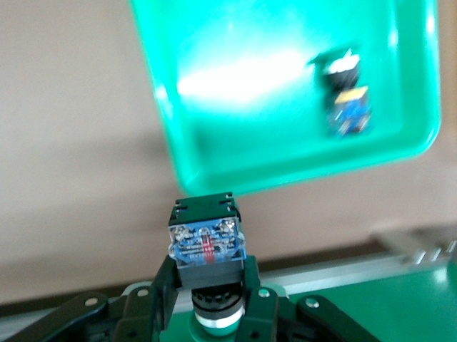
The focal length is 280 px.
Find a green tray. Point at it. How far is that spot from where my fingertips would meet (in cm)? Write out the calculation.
Where the fingertips would meet: pixel (212, 272), depth ≈ 16.4 cm
Green tray: pixel (240, 92), depth ≈ 26.7 cm
Ahead = object depth - fingertip depth = 26.7 - 16.4 = 10.3 cm
Right of the fingertips ≈ 2.0 cm
Down from the fingertips ≈ -13.7 cm
Straight-line distance = √(ahead² + right² + down²) = √(10.3² + 2.0² + (-13.7)²) = 17.3 cm
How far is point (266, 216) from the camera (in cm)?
29.8
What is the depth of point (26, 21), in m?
0.25
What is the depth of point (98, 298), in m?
0.11
